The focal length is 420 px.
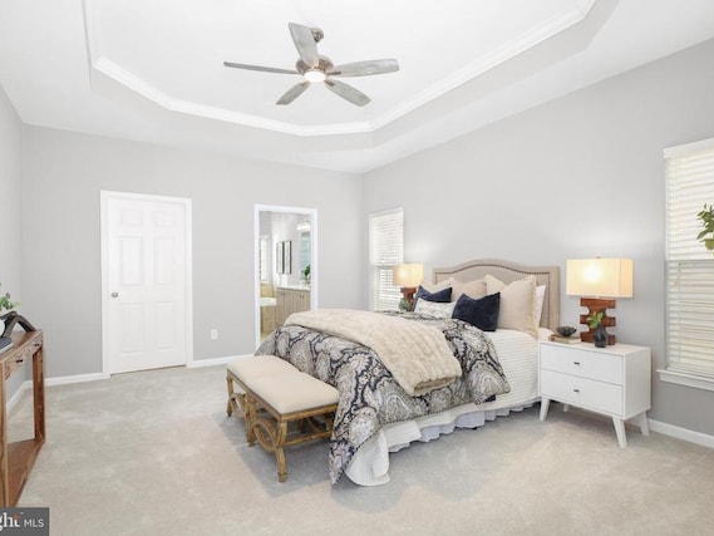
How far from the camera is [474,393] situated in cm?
292

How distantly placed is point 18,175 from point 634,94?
5.53 metres

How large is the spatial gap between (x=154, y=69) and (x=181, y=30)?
785 mm

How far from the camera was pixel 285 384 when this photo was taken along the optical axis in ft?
8.50

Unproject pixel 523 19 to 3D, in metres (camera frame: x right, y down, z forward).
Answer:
(1.20, -1.79, 2.97)

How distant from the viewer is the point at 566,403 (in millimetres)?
3172

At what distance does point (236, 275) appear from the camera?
18.0 ft

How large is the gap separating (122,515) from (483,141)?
4.27 metres

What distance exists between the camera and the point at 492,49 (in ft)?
11.1

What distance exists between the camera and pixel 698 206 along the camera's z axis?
278cm

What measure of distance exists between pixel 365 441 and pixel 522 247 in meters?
2.59

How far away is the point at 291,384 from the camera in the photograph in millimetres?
2589

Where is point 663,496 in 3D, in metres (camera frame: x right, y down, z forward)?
(1.60, 1.19, 2.14)

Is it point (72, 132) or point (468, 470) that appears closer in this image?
point (468, 470)

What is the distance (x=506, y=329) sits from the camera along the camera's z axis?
361 centimetres

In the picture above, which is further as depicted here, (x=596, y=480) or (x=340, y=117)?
(x=340, y=117)

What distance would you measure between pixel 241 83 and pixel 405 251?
282 centimetres

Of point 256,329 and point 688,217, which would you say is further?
point 256,329

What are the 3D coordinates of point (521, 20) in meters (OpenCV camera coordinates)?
(1.19, -1.79, 2.99)

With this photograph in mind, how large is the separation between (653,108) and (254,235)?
4.45 metres

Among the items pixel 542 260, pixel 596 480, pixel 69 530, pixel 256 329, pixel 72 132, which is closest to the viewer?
pixel 69 530

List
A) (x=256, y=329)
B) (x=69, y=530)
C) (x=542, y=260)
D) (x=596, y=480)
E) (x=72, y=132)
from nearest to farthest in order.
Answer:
(x=69, y=530), (x=596, y=480), (x=542, y=260), (x=72, y=132), (x=256, y=329)

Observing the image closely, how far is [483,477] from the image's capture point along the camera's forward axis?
235 centimetres
